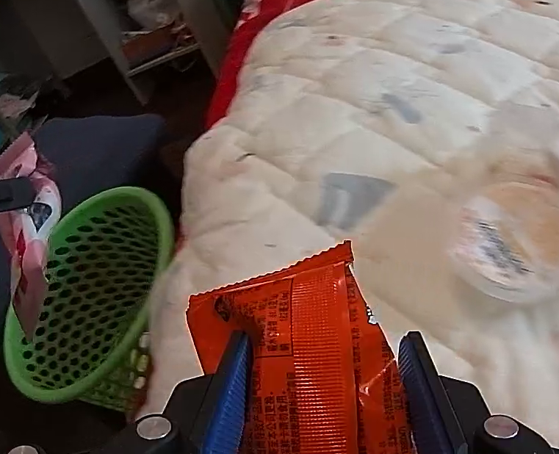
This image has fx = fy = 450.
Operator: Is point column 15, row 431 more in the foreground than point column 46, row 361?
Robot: no
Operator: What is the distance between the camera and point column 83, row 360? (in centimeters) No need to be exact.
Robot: The distance between the lens and point column 83, row 360 is 57cm.
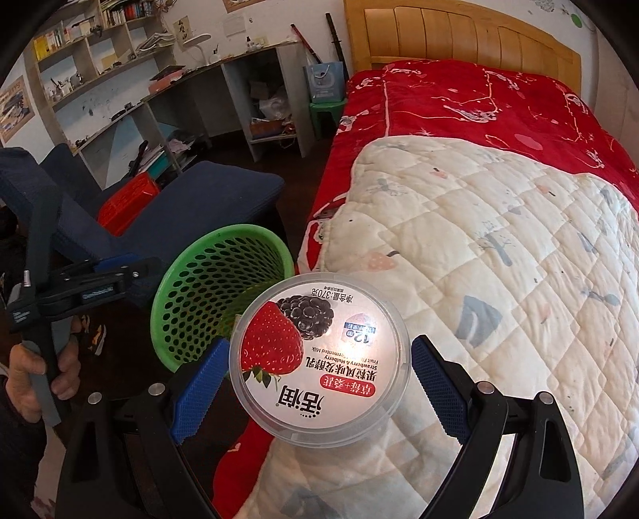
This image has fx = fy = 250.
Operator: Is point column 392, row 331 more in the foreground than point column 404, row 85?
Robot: yes
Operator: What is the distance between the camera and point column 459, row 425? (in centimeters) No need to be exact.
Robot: The distance between the lens and point column 459, row 425 is 6cm.
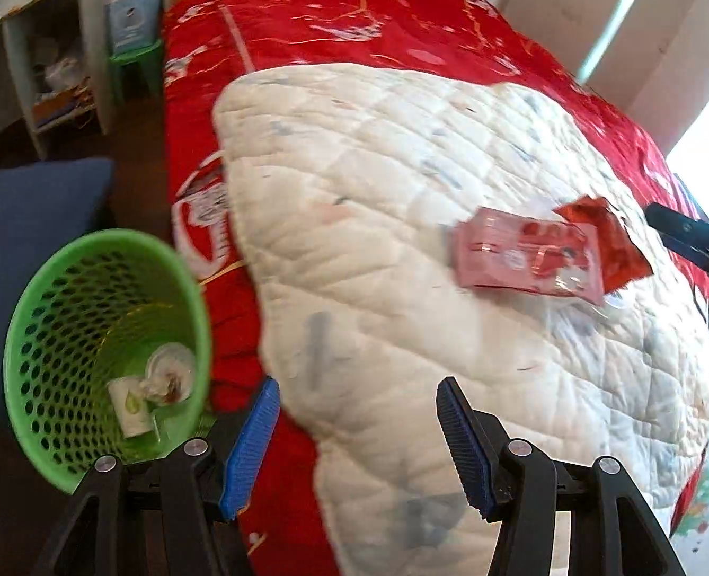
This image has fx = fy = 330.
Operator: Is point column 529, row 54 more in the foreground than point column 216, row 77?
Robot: no
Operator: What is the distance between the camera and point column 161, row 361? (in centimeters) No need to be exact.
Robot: The distance between the lens and point column 161, row 361 is 43cm.
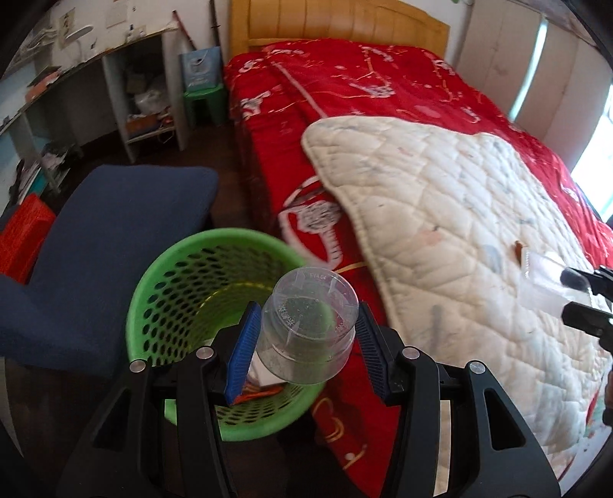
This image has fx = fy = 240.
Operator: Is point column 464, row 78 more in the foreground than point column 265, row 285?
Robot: no
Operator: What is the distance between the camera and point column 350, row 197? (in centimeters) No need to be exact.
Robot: The distance between the lens and point column 350, row 197 is 29cm.
